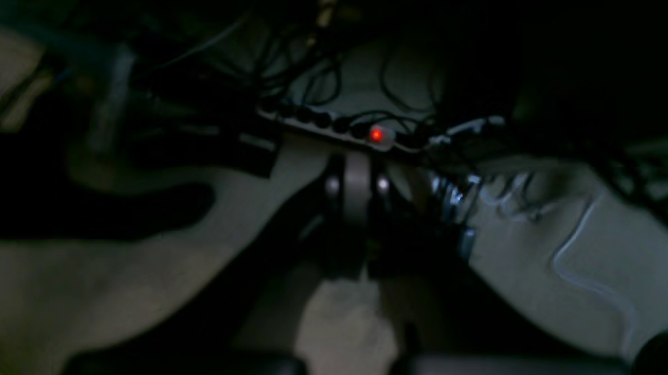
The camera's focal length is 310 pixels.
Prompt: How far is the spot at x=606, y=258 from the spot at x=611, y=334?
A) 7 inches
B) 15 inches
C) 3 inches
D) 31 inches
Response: C

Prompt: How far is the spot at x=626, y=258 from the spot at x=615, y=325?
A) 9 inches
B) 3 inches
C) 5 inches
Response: B

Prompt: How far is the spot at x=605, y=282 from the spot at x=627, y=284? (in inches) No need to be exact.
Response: 1 inch

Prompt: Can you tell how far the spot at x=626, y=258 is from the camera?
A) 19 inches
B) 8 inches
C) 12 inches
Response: C

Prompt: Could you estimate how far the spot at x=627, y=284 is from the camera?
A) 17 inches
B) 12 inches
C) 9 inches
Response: B

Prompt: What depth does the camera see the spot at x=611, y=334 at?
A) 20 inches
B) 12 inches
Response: B

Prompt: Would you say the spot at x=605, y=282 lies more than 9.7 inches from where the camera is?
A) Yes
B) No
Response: A

